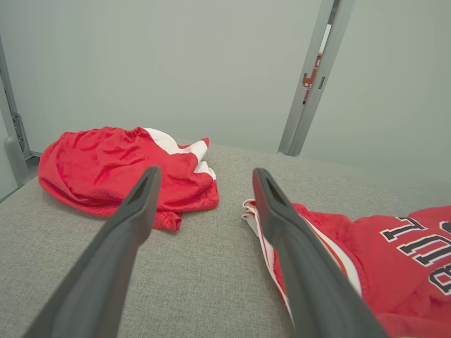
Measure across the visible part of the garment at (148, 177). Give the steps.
True size: about 25.4 cm
Endpoints: (40, 159), (217, 189)
Size in the image = sqrt((217 - 40)^2 + (189 - 159)^2) = 180 px
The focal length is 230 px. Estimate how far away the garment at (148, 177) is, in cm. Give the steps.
Distance = focal length * true size / size in the image = 230 * 25.4 / 180 = 32.5 cm
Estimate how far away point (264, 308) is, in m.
0.20
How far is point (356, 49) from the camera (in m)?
0.62
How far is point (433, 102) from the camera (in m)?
0.65
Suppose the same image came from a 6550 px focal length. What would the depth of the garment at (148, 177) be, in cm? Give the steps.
Distance = focal length * true size / size in the image = 6550 * 25.4 / 180 = 924.3 cm
